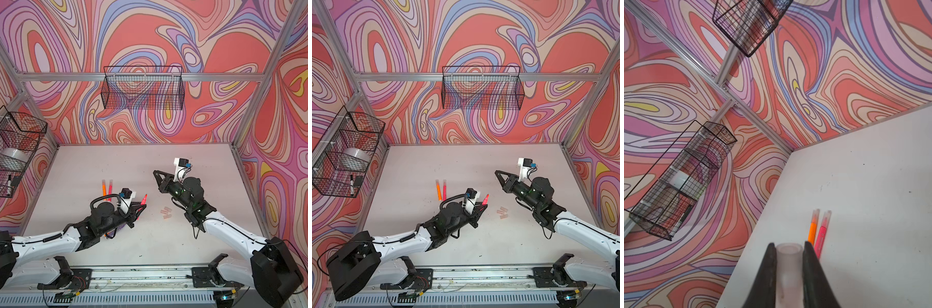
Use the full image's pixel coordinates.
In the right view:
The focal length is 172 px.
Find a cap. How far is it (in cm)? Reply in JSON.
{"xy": [789, 269], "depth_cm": 7.4}
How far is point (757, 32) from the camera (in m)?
0.483
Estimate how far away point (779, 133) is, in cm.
88.6
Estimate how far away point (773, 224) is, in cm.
62.1
